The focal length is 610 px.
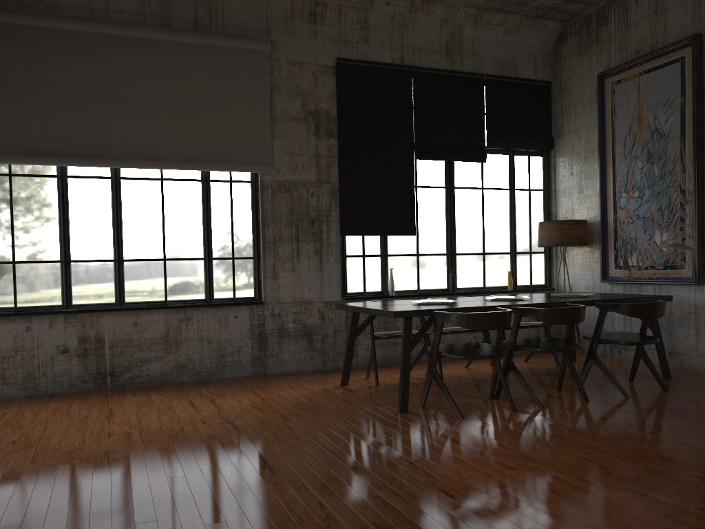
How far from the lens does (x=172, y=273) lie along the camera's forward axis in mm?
7957

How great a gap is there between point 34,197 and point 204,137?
2.18 meters

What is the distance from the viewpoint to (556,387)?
22.9 ft

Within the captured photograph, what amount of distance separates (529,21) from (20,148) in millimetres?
7548

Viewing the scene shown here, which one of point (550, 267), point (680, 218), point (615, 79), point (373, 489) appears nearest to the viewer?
point (373, 489)

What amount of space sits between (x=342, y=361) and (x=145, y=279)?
2.92 m

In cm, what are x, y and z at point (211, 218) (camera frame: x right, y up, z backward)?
(-188, 88, -813)

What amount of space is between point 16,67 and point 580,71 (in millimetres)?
7883

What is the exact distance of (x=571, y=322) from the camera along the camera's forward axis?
6048mm

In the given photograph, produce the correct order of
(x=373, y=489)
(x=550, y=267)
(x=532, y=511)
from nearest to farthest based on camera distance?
(x=532, y=511)
(x=373, y=489)
(x=550, y=267)

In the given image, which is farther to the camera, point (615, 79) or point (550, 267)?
point (550, 267)

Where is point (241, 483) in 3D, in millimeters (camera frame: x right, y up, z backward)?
(-747, -1341, -4101)

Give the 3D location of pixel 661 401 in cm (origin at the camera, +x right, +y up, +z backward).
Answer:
(313, -118, -618)

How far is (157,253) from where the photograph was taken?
7.88 meters

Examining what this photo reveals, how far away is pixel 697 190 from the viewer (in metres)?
7.58

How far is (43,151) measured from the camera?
7.24 meters

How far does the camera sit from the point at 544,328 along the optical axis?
8556 millimetres

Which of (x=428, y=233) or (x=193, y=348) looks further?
(x=428, y=233)

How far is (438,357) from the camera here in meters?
5.97

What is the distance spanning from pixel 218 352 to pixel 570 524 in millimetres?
5622

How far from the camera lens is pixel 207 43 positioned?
786cm

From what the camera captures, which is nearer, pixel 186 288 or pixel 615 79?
pixel 186 288

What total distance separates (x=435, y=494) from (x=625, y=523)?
3.56ft
